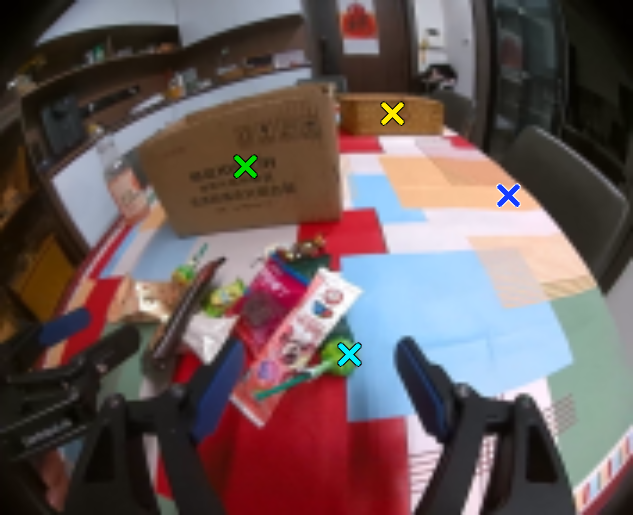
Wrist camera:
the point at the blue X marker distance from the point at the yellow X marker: 33.2 centimetres.
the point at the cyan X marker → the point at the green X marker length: 20.4 centimetres.
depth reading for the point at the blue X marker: 30.0 centimetres.
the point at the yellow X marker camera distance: 46.9 centimetres.
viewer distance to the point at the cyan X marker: 15.4 centimetres.
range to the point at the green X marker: 22.8 centimetres.
